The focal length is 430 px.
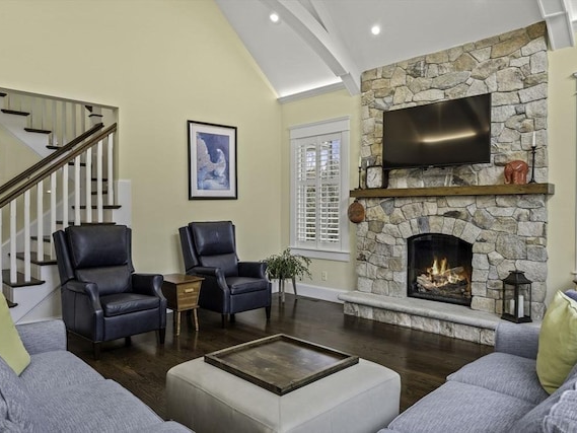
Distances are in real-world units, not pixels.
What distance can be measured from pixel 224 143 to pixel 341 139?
1.59 m

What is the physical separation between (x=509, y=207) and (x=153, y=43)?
438 centimetres

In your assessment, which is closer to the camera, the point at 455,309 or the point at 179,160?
the point at 455,309

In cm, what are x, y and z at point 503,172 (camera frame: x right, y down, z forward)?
(216, -44, 441)

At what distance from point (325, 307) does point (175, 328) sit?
2003 millimetres

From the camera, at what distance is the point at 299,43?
5.73 metres

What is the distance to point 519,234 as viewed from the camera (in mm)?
4286

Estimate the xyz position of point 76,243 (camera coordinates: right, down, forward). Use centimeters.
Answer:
(-201, 26, 403)

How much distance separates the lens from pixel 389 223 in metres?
5.27

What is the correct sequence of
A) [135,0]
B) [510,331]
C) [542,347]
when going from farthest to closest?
[135,0], [510,331], [542,347]

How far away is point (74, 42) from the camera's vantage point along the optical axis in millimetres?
4537

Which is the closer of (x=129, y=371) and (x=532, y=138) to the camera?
(x=129, y=371)

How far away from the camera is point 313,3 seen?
193 inches

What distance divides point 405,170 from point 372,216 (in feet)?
2.26

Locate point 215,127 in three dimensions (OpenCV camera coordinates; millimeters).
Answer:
(-982, -1200, 5776)

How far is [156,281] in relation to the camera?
4.10 m

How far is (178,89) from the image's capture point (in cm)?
540

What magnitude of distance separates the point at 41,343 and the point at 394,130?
13.8 ft

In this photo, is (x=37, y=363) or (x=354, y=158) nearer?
(x=37, y=363)

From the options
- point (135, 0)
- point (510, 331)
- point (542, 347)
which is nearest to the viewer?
point (542, 347)

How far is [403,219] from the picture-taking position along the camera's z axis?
16.9ft

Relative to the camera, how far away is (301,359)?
95.2 inches

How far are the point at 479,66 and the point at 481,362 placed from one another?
133 inches
